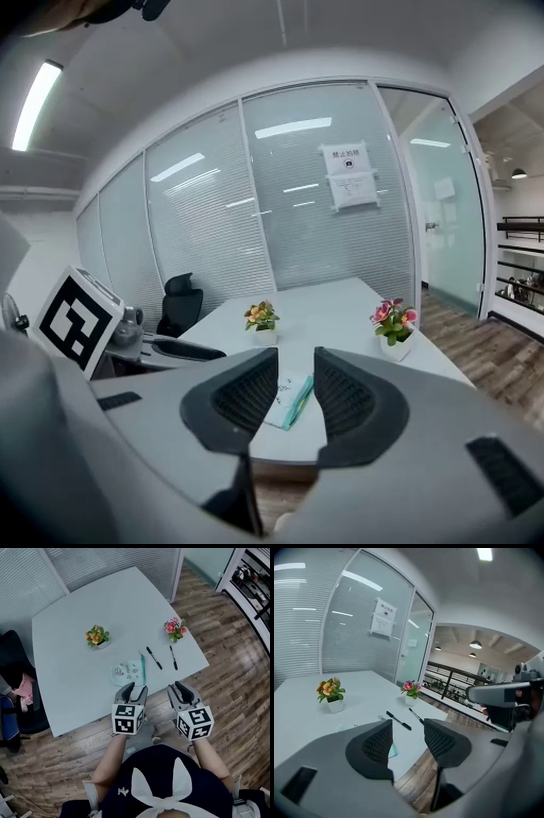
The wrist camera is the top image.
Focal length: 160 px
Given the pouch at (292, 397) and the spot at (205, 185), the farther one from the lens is the spot at (205, 185).
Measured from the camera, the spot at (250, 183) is 1085 millimetres away.
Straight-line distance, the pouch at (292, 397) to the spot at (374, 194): 1213 millimetres.
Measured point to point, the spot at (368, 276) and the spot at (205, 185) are 1427 millimetres apart.
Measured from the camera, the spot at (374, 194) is 906 millimetres away.
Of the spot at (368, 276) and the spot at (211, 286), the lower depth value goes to the spot at (368, 276).
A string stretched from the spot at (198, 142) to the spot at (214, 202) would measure 606 millimetres.
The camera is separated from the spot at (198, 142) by 1112 millimetres.
